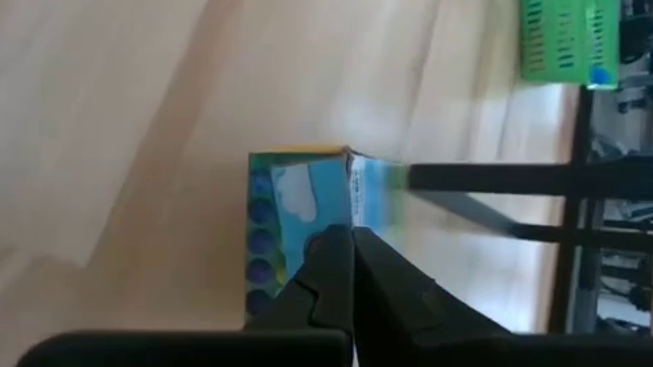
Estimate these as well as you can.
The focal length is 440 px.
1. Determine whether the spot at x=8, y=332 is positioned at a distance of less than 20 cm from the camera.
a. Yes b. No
a.
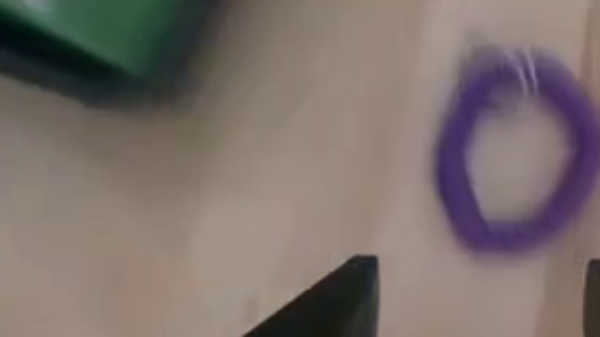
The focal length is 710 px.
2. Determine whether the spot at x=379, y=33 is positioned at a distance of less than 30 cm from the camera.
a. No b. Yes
b.
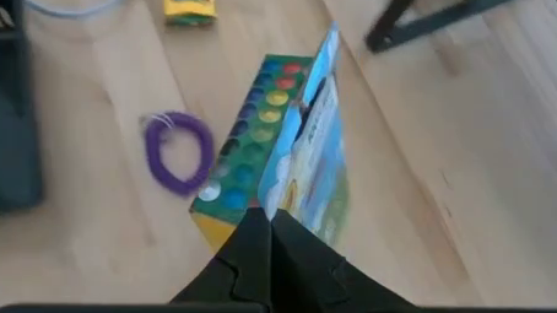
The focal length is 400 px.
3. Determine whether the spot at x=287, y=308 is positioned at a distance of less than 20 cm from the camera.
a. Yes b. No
a.
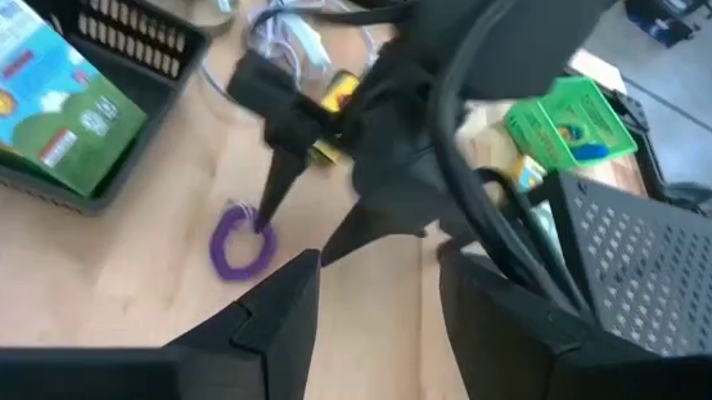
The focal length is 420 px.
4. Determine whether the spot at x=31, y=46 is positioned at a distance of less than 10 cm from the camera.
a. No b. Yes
a.
